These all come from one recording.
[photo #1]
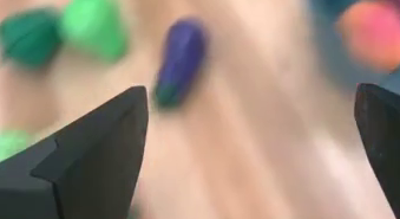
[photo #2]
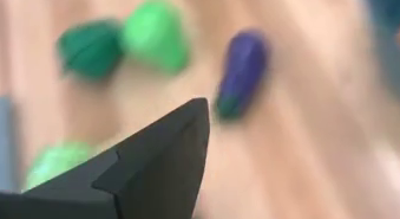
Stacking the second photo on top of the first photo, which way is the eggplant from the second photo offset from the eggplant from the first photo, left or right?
Right.
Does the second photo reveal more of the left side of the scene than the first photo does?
Yes.
